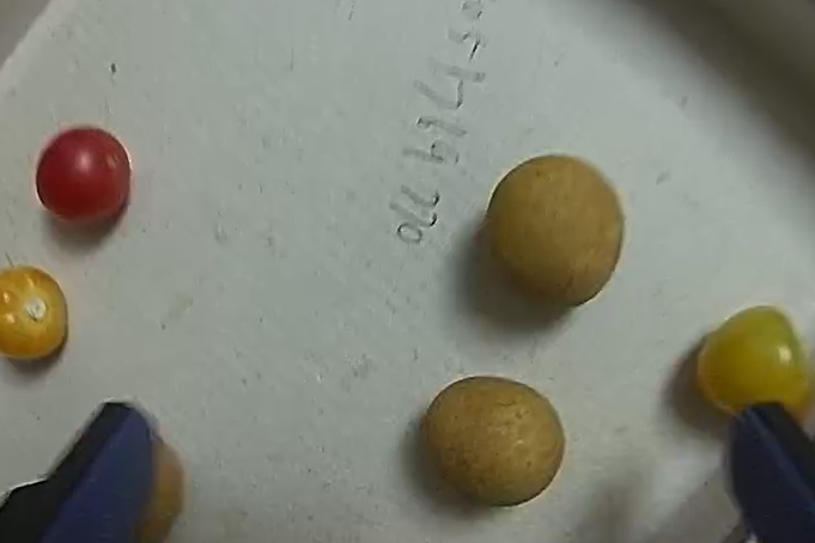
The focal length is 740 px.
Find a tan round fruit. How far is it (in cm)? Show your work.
Position in the image: (494, 435)
Edge pixels: (429, 406), (557, 470)
Apparent size = sqrt((557 - 429)**2 + (470 - 406)**2) = 143 px
True size ~ 2.7 cm
Distance from the camera = focal length * true size / apparent size = 740 * 2.7 / 143 = 14.0 cm
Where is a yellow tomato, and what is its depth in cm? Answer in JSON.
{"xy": [23, 306], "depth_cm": 15.0}
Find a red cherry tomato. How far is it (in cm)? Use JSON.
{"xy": [83, 176], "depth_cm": 15.0}
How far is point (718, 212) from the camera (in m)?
0.148
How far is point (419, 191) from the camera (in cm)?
15.7
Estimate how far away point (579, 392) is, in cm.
14.8
